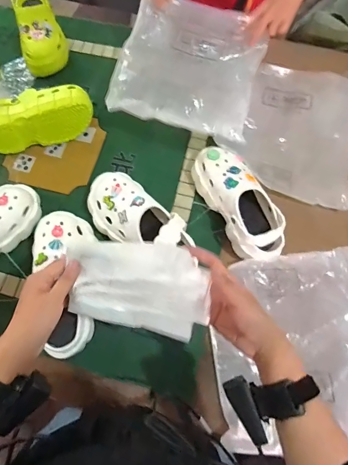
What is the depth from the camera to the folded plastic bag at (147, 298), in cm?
43.3
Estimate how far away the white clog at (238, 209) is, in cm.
74.1
